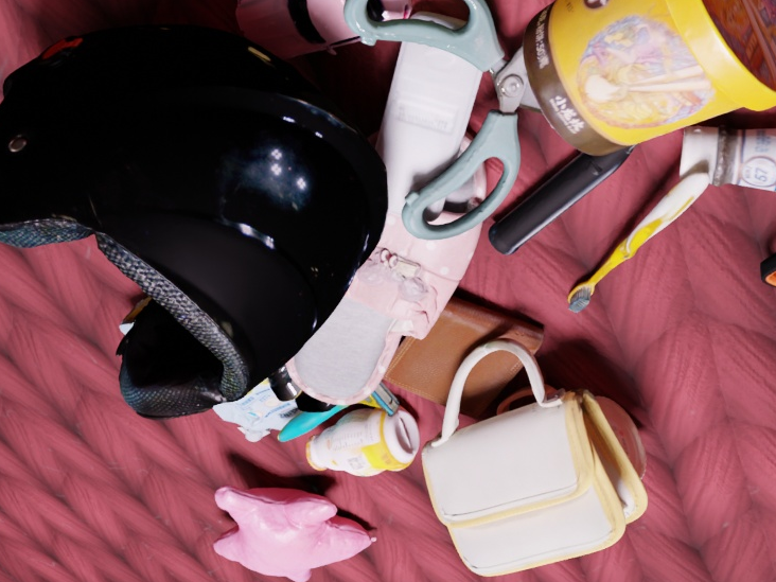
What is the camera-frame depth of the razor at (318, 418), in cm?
88.5
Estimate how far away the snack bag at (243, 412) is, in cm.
89.9
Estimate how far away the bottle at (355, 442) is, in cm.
90.9
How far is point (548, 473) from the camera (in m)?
0.74
